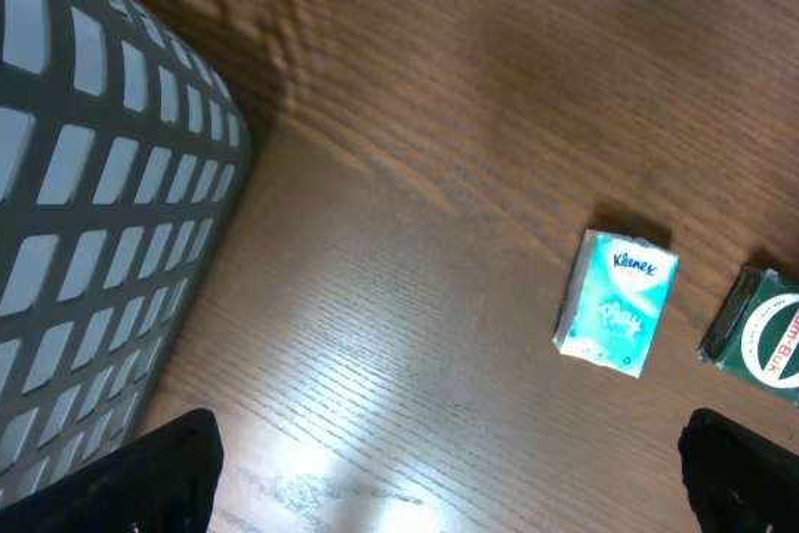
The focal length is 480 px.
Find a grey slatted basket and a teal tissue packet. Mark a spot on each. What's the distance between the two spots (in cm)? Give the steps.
Grey slatted basket: at (111, 148), depth ≈ 15.4 cm
Teal tissue packet: at (625, 268), depth ≈ 27.3 cm
Offset across the image ≈ 21.4 cm
Depth offset = 27.3 − 15.4 = 11.9 cm
Distance = √(offset across the image² + depth offset²) = √(21.4² + 11.9²) = 24.5 cm
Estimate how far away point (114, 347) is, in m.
0.221
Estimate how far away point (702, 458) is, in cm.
8.5
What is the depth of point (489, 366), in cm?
31.3
